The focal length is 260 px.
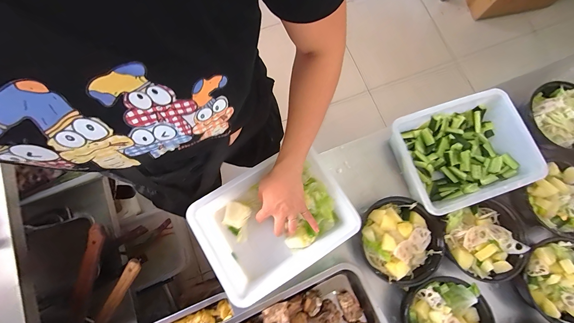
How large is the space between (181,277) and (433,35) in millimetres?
2063

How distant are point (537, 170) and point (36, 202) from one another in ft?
4.45

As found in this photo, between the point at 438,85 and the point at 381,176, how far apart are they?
1443 mm

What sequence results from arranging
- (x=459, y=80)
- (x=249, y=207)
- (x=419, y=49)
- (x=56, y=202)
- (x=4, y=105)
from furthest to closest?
(x=419, y=49) > (x=459, y=80) > (x=56, y=202) > (x=249, y=207) > (x=4, y=105)

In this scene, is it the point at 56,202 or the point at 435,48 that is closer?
the point at 56,202

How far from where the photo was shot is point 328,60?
1.109 feet

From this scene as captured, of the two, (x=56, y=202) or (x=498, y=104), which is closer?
(x=498, y=104)

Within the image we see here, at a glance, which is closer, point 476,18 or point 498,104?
point 498,104

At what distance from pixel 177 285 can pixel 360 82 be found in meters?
1.46

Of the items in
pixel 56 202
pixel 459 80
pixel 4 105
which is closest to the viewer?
pixel 4 105

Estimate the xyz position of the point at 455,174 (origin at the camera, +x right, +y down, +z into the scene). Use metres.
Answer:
(0.372, 0.028, 0.564)

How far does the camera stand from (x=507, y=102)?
0.55 meters

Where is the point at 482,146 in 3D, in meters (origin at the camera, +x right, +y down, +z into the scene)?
(0.452, -0.035, 0.591)

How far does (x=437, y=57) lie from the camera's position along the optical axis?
1.70m

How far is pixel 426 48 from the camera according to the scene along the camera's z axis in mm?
1756

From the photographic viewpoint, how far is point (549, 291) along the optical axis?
1.667ft

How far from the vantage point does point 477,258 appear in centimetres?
51.1

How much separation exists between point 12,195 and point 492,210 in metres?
1.05

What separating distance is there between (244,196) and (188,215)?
120 millimetres

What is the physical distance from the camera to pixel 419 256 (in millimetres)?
514

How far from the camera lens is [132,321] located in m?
0.81

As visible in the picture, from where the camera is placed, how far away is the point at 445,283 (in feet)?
1.66

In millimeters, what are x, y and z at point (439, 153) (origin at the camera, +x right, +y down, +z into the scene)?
(343, -19, 575)
